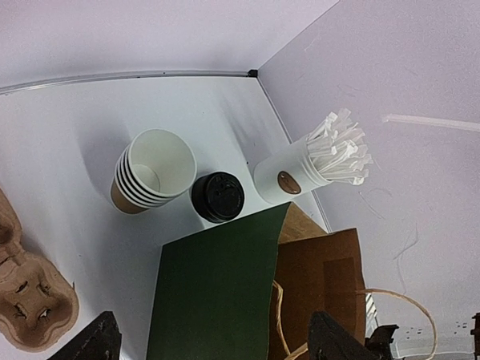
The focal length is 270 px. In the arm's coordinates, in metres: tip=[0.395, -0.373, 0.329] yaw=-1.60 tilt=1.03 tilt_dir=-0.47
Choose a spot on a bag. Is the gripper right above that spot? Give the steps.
Bag: at (211, 305)
Going straight down, the gripper lands at: (85, 304)
Offset right in the image: about 0.087 m
Offset up in the image: about 0.011 m
Image right, in the arm's axes = (cos(yaw), sin(yaw)) = (cos(-1.60), sin(-1.60)) = (-0.029, -1.000)
Image up, in the arm's axes = (-sin(yaw), cos(yaw)) = (1.000, -0.029)
Move = offset right * image right + offset up * image up = 0.087 * (-0.029, -1.000) + 0.011 * (1.000, -0.029) = (0.008, -0.087) m
Target = tip + move = (0.395, -0.373) + (0.008, -0.087) = (0.403, -0.460) m
Distance to move = sqrt(0.008^2 + (-0.087)^2) = 0.087 m
Lined up (within 0.02 m)? 0.087 >= 0.02, so no
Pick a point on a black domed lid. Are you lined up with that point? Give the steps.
Black domed lid: at (217, 196)
Going straight down, the gripper lands at: (85, 304)
Offset right in the image: about 0.188 m
Offset up in the image: about 0.195 m
Image right, in the arm's axes = (cos(yaw), sin(yaw)) = (cos(-1.60), sin(-1.60)) = (-0.029, -1.000)
Image up, in the arm's axes = (-sin(yaw), cos(yaw)) = (1.000, -0.029)
Move = offset right * image right + offset up * image up = 0.188 * (-0.029, -1.000) + 0.195 * (1.000, -0.029) = (0.190, -0.194) m
Target = tip + move = (0.395, -0.373) + (0.190, -0.194) = (0.585, -0.567) m
Distance to move = sqrt(0.190^2 + (-0.194)^2) = 0.272 m
Lined up (within 0.02 m)? 0.272 >= 0.02, so no
